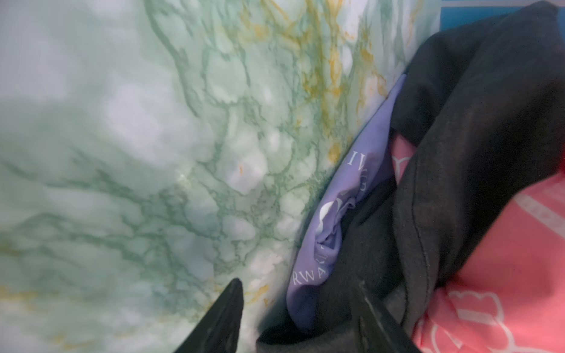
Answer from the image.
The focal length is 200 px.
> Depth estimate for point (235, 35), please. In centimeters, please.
About 7.6 cm
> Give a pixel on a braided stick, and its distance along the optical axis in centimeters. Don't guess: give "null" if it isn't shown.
null
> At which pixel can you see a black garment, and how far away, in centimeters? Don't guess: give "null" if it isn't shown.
(477, 122), 10.3 cm
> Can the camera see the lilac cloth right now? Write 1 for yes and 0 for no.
1
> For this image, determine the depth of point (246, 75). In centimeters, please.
About 8.4 cm
